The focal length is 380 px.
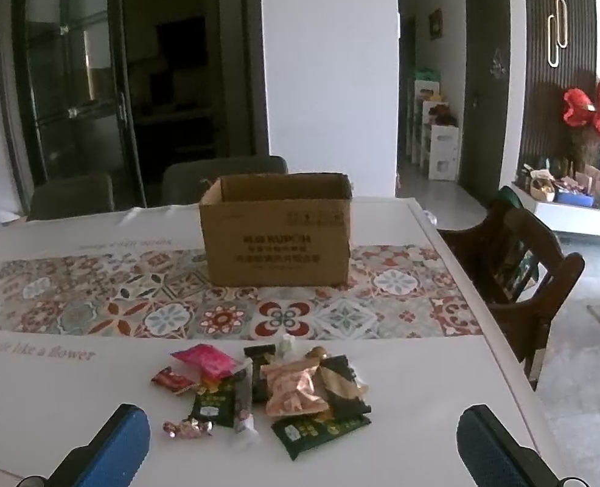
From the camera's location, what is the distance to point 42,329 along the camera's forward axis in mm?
524

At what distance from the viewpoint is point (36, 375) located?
42.5cm

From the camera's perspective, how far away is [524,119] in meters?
2.253

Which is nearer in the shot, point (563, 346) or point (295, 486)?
point (295, 486)

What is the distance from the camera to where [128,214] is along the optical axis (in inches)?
39.21

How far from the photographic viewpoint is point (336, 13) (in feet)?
4.697

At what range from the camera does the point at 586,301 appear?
1705 mm

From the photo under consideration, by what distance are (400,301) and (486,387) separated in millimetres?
205

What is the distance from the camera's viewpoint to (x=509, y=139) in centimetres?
250.2

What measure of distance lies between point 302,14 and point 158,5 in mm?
779

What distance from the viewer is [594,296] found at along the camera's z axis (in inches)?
69.10

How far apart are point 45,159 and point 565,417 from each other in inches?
114.71

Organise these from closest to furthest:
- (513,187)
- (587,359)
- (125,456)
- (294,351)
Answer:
1. (125,456)
2. (294,351)
3. (587,359)
4. (513,187)

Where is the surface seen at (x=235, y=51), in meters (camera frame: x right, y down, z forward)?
(-0.312, -0.948, 1.647)

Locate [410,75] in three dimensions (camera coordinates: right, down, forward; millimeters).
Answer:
(1288, -2039, 4038)

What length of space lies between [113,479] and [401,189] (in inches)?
141.46

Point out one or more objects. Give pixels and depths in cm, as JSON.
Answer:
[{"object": "green packet", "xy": [320, 427], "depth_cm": 34.5}, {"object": "box", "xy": [277, 236], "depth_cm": 56.9}]

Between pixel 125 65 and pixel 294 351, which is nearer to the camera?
pixel 294 351
